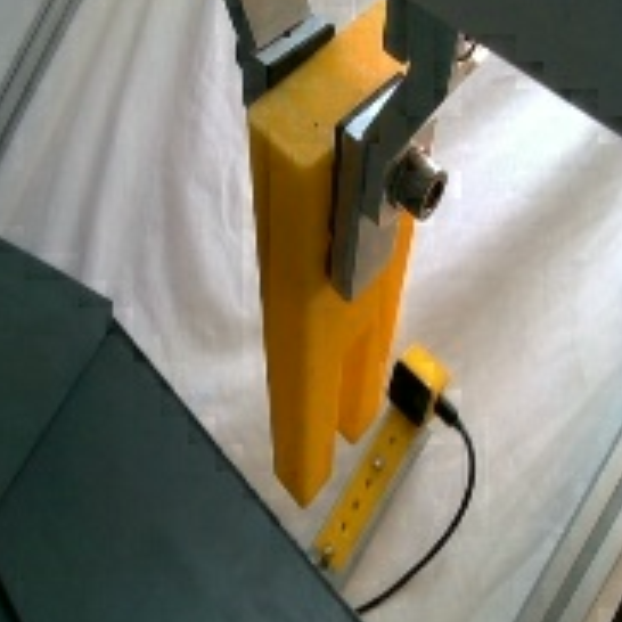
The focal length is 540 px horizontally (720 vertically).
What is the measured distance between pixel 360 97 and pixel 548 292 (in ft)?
1.528

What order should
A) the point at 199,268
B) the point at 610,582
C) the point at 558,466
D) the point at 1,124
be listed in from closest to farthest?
the point at 610,582 → the point at 558,466 → the point at 199,268 → the point at 1,124

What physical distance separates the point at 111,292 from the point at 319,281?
25.63 inches

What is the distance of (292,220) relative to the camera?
13.3 centimetres

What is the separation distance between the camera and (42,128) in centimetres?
86.4

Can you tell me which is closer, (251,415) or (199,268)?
(251,415)

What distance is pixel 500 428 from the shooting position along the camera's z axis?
524 mm

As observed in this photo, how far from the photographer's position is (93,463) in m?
0.483

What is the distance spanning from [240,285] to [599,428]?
40.6 centimetres

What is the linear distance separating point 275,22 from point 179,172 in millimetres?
638

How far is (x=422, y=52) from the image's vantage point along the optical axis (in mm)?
102

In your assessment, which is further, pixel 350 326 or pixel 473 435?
pixel 473 435

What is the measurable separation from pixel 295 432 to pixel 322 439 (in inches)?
0.60

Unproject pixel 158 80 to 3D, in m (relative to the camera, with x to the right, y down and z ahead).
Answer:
(-0.225, -0.255, 0.788)

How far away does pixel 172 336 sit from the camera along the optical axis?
686 mm

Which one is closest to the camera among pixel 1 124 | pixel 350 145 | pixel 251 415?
pixel 350 145

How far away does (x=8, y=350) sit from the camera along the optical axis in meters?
0.467

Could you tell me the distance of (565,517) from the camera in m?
0.482

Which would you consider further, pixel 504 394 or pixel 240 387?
pixel 240 387

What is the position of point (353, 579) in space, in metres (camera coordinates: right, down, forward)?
(0.044, 0.207, 0.544)

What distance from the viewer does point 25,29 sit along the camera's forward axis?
89.5 centimetres

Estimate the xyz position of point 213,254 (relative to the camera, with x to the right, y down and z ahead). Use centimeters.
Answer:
(-12.7, -5.5, 69.4)

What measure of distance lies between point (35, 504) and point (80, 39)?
0.644 meters
